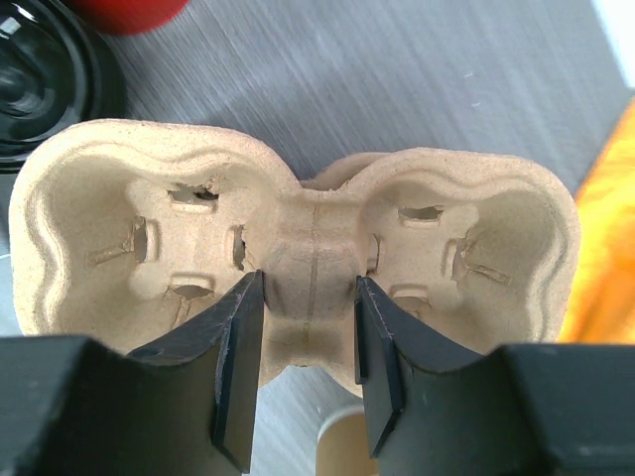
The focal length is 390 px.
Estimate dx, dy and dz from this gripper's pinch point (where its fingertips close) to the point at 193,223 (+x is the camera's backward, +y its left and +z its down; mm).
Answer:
(-27, 54, -24)

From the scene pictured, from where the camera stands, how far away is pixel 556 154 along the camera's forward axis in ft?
0.945

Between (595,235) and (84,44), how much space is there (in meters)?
0.346

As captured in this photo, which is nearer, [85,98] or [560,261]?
[560,261]

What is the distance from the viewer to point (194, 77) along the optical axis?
9.81 inches

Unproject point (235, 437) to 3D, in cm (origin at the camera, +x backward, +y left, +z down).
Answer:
(-8.7, 1.9, 4.5)

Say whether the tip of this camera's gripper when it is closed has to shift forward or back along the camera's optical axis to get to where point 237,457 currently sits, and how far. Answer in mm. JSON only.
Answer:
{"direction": "back", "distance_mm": 59}

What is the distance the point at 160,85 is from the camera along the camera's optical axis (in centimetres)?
24.7

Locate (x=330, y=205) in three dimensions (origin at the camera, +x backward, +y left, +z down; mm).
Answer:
(-140, -4, -11)

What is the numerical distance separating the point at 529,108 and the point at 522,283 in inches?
6.82

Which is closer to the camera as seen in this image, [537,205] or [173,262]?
[537,205]

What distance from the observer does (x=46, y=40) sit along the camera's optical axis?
0.589 feet

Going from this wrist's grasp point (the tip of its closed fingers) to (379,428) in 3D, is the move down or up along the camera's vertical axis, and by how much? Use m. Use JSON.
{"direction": "down", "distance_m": 0.027}

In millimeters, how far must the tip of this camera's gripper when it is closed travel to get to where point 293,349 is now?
27

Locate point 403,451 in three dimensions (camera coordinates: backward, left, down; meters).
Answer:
(-0.074, -0.016, 0.041)

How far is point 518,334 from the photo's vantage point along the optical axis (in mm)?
169

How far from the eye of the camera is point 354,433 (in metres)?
0.279

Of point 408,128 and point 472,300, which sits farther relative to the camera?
point 408,128

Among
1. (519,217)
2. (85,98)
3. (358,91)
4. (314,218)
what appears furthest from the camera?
(358,91)

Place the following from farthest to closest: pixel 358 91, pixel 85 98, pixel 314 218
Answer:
pixel 358 91 → pixel 85 98 → pixel 314 218

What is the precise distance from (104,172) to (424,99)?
210 mm

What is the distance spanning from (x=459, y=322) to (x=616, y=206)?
18.5 cm

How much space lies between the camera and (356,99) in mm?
264

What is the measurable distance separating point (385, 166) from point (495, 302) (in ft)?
0.297

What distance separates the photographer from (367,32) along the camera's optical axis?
257 mm

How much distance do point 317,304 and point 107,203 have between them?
95mm

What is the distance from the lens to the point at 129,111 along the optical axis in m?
0.248
